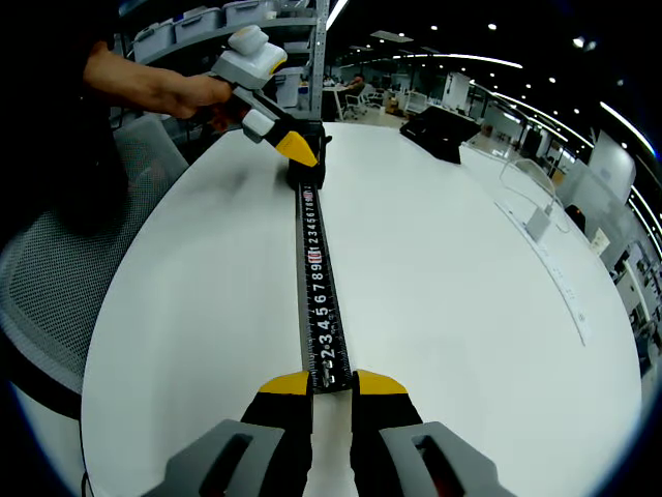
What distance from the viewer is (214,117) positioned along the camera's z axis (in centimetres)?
21.0

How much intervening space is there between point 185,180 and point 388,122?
4170 millimetres

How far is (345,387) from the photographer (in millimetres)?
107

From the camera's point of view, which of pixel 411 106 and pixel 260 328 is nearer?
pixel 260 328

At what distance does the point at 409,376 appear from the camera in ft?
0.427

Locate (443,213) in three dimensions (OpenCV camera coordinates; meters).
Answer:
(0.148, -0.067, 0.267)

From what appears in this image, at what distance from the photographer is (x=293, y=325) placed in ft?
0.493

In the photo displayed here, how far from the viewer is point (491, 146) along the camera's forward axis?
3246mm

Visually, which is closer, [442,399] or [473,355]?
[442,399]

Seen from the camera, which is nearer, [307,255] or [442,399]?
[442,399]

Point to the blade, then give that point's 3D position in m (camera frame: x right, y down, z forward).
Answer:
(312, 281), at (-0.016, 0.013, 0.162)

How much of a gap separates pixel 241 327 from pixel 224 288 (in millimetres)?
41

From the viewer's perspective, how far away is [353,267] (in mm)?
191

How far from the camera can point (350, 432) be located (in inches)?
4.06

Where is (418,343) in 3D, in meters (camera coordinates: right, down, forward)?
(0.063, 0.060, 0.147)

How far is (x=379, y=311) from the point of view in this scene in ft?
0.538

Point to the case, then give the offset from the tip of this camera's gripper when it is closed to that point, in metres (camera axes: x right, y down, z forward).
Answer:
[308,167], offset (-0.035, -0.180, 0.125)

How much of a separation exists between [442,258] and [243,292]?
19.2cm

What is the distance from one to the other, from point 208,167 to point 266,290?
0.313m
